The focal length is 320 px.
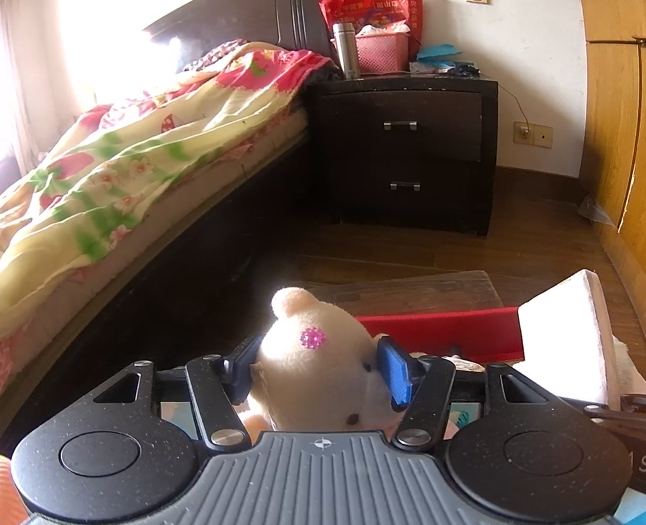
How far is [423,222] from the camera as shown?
37.67 inches

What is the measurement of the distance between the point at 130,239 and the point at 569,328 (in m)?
0.493

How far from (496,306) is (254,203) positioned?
54.4 cm

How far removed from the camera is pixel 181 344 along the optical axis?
1.798 feet

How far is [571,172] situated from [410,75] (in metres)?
0.798

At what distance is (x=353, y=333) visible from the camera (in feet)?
0.416

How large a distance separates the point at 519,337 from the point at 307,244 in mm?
794

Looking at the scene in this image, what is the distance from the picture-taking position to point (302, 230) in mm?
1085

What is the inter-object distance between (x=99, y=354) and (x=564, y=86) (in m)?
1.510

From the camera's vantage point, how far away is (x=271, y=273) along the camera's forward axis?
3.013ft

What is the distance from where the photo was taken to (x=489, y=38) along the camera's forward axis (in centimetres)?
80.5

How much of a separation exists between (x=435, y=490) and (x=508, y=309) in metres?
0.254

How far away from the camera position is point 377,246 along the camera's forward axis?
952 millimetres

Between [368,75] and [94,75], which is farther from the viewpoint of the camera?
[94,75]

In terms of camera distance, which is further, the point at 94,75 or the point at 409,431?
the point at 94,75

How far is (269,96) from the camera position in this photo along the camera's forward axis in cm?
71.5

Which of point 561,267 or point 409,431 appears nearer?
point 409,431

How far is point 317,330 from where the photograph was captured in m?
0.122

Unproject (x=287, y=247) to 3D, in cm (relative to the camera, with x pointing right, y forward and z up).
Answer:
(-11.2, 101.2, 4.7)

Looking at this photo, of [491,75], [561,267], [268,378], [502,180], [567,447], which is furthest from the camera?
[502,180]

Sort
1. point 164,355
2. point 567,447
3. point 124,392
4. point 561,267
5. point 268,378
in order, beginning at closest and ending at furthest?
point 567,447, point 124,392, point 268,378, point 164,355, point 561,267

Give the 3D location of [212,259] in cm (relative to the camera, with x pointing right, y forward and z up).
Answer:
(-21.6, 59.3, 0.7)

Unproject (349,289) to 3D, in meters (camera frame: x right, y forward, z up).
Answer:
(0.037, 0.440, -0.037)
